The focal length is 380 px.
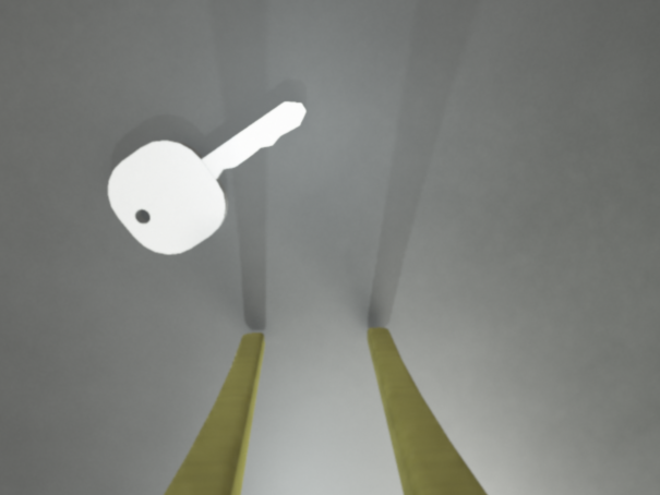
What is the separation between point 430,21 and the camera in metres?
0.09

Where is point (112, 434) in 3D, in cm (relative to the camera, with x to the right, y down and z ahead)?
(-7.0, 6.0, 12.1)

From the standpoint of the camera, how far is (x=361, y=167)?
0.10 meters

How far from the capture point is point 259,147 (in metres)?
0.09

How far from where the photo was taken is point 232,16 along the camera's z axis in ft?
0.28

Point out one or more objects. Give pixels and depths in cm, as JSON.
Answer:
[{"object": "key", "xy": [187, 183], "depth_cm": 9.3}]

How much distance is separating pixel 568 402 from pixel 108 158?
153 mm

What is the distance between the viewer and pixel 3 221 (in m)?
0.10

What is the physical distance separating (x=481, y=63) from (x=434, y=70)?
0.037 feet

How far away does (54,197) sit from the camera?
0.10m

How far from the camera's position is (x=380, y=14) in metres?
0.09

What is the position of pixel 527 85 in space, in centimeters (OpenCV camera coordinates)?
(4.8, -3.9, 9.2)

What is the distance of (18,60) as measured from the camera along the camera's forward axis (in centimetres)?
8.6

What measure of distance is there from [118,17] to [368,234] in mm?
78

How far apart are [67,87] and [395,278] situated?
95 mm
